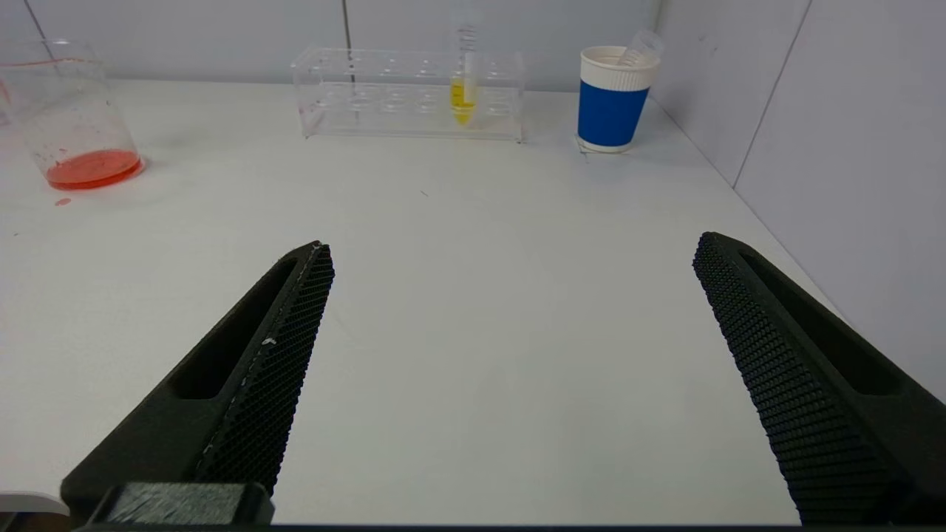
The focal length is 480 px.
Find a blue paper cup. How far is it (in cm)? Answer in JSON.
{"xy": [616, 83], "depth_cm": 45.7}
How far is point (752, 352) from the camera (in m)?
0.10
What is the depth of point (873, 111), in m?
0.30
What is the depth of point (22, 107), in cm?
36.8
